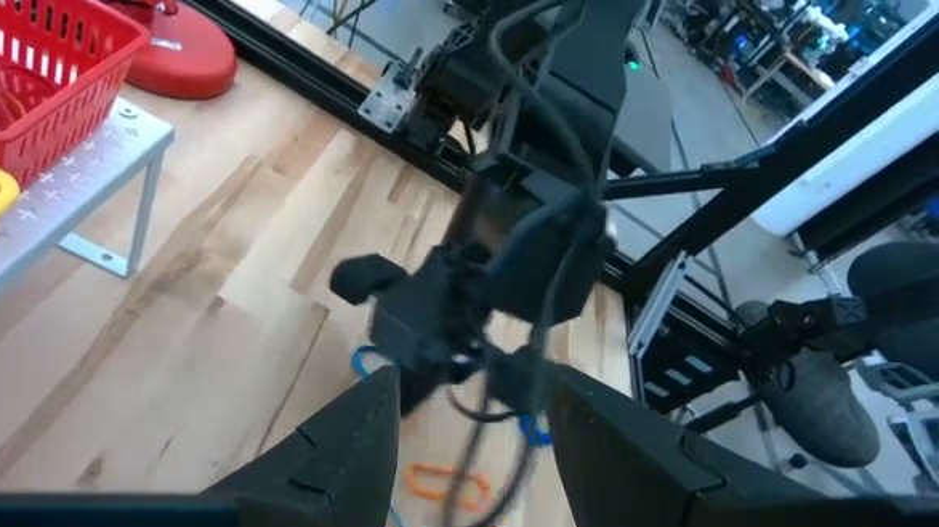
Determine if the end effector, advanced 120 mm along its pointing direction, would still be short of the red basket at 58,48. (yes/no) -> yes
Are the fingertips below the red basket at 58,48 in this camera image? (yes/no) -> Yes.
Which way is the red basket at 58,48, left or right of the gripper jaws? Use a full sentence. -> In this image, the red basket at 58,48 sits on the gripper's left.
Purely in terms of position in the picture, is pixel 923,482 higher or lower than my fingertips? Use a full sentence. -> Pixel 923,482 is lower in the picture.
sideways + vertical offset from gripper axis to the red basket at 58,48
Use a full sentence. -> To center the red basket at 58,48 on the tool axis, the gripper moves 200 mm left and 83 mm up.
